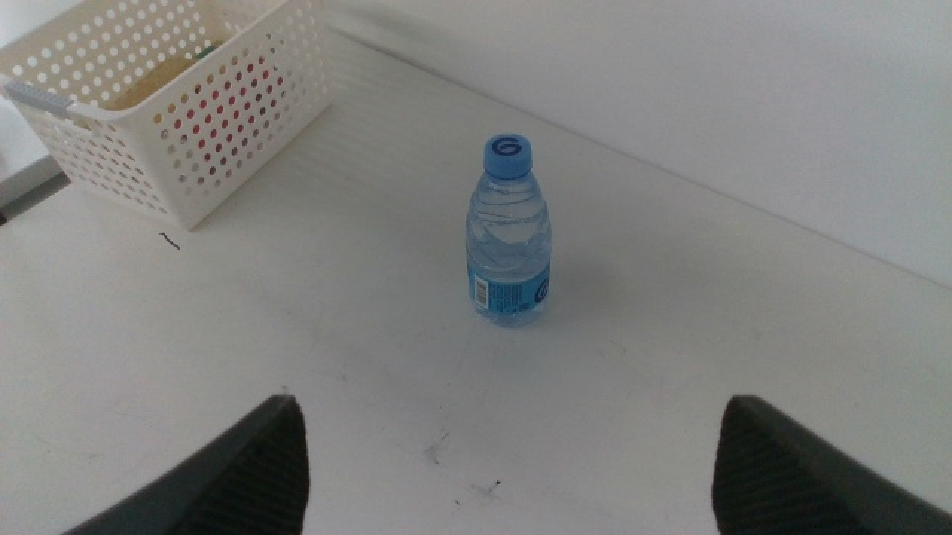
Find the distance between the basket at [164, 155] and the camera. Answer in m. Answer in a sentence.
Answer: Relative to the camera, the basket at [164, 155] sits at a depth of 0.552 m.
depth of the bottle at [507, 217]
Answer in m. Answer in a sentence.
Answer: The bottle at [507, 217] has a depth from the camera of 0.456 m.
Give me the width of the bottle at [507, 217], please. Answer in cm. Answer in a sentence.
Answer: The bottle at [507, 217] is roughly 5.9 cm across.
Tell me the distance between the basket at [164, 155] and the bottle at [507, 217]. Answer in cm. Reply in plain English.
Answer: Straight-line distance, the basket at [164, 155] to the bottle at [507, 217]: 29.8 cm.
